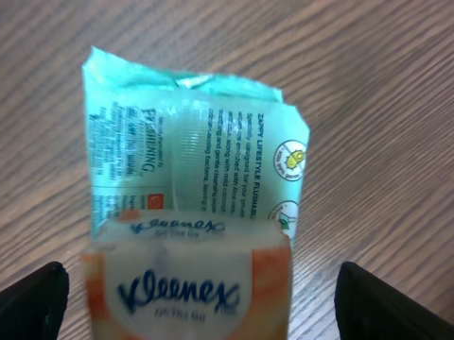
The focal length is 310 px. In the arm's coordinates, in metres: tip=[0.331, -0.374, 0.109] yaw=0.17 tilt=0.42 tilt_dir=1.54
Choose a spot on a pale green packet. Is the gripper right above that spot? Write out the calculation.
Pale green packet: at (198, 135)
Where the gripper would land: (195, 279)
Offset right in the image ≈ 0.001 m
Offset up in the image ≈ 0.045 m
Image right, in the arm's axes = (cos(yaw), sin(yaw)) = (cos(0.17), sin(0.17)) = (0.986, 0.169)
Image up, in the arm's axes = (-sin(yaw), cos(yaw)) = (-0.169, 0.986)
Move = offset right × image right + offset up × image up = 0.001 × (0.986, 0.169) + 0.045 × (-0.169, 0.986) = (-0.007, 0.045) m
Goal = tip + move = (0.331, -0.374) + (-0.007, 0.045) = (0.324, -0.329) m
Distance to move = √((-0.007)² + 0.045²) = 0.046 m
Lined up (within 0.02 m)? 0.046 ≥ 0.02, so no
